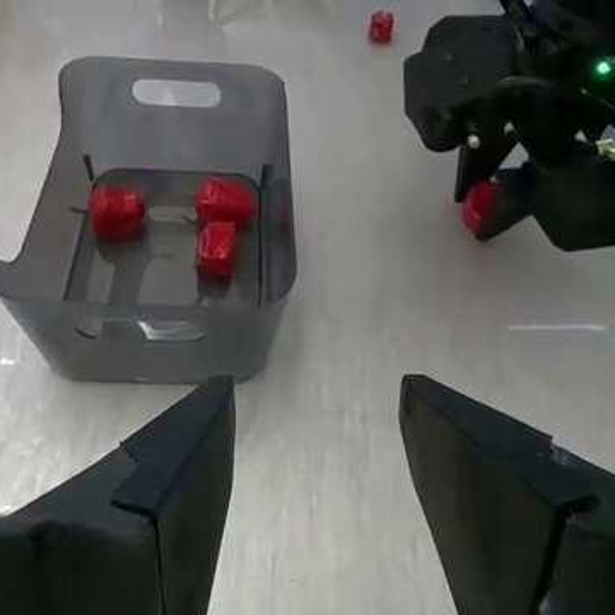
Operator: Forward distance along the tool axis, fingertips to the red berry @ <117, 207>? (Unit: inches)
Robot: The approach-axis offset between the TCP and the red berry @ <117, 207> is 9.8 in.
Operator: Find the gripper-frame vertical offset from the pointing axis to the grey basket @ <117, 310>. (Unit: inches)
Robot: The up/down offset of the grey basket @ <117, 310> from the tool axis, in the gripper's own frame, is 1.0 in down.
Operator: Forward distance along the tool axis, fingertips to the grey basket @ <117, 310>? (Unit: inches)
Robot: The approach-axis offset between the TCP and the grey basket @ <117, 310> is 5.1 in.
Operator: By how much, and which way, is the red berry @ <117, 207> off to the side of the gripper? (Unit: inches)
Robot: The lateral offset of the red berry @ <117, 207> from the gripper fingertips is 4.1 in left.
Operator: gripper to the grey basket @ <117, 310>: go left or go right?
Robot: To reach the grey basket @ <117, 310>, the hand has to go left.
